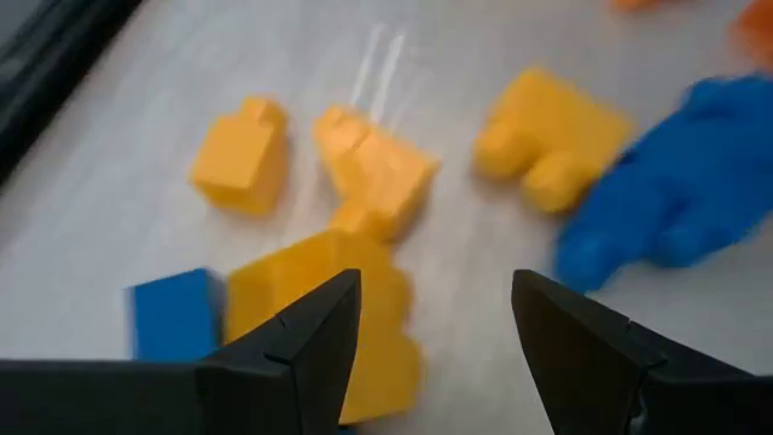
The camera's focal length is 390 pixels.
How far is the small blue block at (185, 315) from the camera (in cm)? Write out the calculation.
Actual size ≈ 3.6 cm
Edge pixels: (129, 315), (222, 315)
Size in the image = 222 - 129 = 93 px
Depth = focal length · actual size / size in the image = 390 · 3.6 / 93 = 15.1 cm
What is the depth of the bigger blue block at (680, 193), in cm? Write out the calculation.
Actual size ≈ 6.3 cm
Edge pixels: (632, 146), (730, 243)
Size in the image = √((730 - 632)² + (243 - 146)²) = 138 px
Depth = focal length · actual size / size in the image = 390 · 6.3 / 138 = 17.8 cm
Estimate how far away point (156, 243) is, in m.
0.201
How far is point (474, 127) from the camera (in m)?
0.236
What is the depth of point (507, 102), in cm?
20.5
